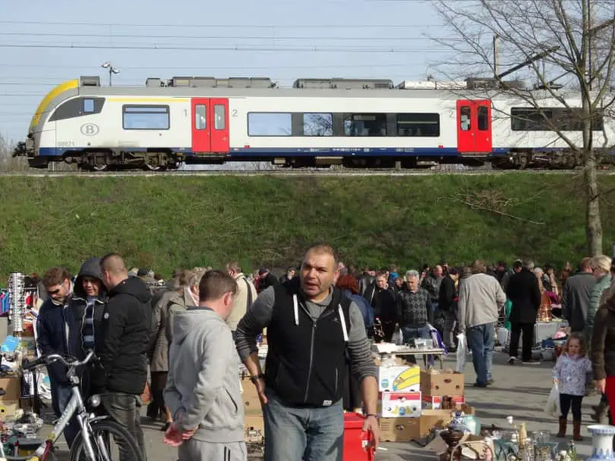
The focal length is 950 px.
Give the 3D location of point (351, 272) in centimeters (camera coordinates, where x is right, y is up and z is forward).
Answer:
(101, -97, 2206)

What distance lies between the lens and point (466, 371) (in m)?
15.4

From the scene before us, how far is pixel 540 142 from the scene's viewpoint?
3556 cm

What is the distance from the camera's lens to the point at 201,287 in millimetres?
5276

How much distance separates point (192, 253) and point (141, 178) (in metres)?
3.74

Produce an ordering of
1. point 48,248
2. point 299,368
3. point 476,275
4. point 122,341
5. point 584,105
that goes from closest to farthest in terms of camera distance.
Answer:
1. point 299,368
2. point 122,341
3. point 476,275
4. point 584,105
5. point 48,248

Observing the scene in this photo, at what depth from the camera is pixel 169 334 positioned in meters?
10.7

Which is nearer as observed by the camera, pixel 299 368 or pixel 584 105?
pixel 299 368

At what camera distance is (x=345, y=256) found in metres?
31.4

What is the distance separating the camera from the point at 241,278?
12.5m

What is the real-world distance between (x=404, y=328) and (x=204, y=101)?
19303mm

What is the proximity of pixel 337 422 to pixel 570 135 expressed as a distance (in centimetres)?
3029

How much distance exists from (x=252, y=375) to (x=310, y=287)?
659 mm

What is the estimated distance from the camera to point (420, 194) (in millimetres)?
34204

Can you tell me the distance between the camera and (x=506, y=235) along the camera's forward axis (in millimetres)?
32785

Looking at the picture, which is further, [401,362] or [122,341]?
[401,362]

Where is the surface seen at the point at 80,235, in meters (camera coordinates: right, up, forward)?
(-7.57, -0.18, 31.61)

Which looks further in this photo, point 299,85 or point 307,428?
point 299,85

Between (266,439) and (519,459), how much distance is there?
3.01 metres

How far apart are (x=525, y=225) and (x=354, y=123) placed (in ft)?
23.1

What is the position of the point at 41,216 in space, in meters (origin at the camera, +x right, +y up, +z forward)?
(-8.98, 0.49, 31.97)

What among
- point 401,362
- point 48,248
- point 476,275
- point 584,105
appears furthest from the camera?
point 48,248

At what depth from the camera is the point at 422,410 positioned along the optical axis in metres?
10.1
